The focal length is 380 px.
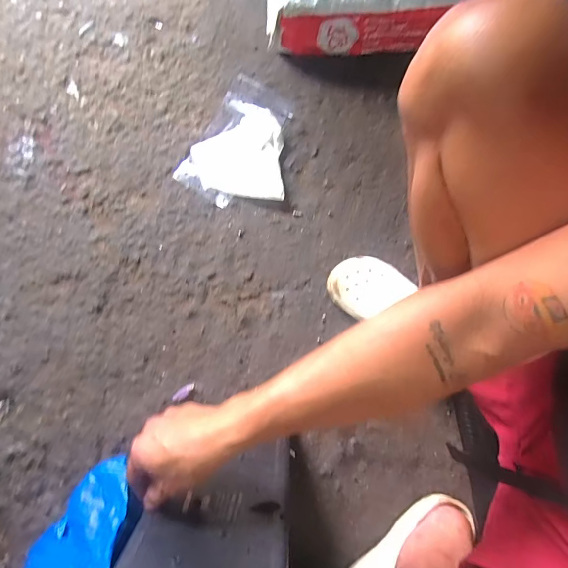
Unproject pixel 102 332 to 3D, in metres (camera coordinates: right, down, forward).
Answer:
(-0.316, 0.085, 0.666)

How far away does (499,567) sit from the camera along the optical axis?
0.400 metres

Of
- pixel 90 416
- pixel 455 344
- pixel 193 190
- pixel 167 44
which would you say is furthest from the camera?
pixel 167 44

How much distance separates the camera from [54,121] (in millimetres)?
766

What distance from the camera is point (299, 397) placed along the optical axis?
33.0 centimetres

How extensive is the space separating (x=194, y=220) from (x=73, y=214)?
22.5 centimetres

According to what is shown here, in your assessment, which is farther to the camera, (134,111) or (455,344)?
(134,111)

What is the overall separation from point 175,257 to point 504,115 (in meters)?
0.556

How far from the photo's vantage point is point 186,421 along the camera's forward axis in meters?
0.367

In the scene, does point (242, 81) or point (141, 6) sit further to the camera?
point (141, 6)

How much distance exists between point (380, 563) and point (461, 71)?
0.603 m

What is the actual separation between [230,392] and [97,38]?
0.789 m

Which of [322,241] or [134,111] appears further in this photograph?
[134,111]

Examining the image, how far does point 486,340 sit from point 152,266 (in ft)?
1.877

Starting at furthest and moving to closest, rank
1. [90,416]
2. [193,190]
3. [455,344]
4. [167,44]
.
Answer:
[167,44] → [193,190] → [90,416] → [455,344]

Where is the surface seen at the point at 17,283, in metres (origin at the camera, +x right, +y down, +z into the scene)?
(-0.476, 0.000, 0.686)

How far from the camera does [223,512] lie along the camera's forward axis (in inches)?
15.79

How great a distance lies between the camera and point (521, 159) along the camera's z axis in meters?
0.288

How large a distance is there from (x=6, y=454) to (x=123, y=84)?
2.347ft

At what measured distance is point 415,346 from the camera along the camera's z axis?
302 millimetres

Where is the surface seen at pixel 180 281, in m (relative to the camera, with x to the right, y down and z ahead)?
(-0.186, -0.005, 0.692)

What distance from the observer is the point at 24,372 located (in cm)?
64.6

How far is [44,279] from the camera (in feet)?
2.259
